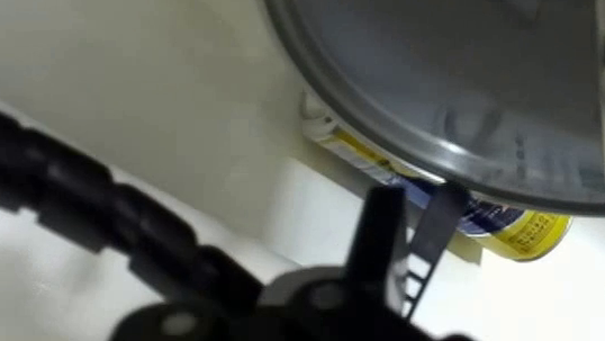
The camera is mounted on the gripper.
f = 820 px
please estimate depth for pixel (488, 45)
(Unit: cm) 22.0
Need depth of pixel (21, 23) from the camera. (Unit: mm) 342
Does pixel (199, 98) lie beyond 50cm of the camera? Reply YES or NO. NO
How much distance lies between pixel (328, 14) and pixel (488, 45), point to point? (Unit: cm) 4.7
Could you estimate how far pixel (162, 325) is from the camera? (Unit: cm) 11.2
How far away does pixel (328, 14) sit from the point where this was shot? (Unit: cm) 20.3
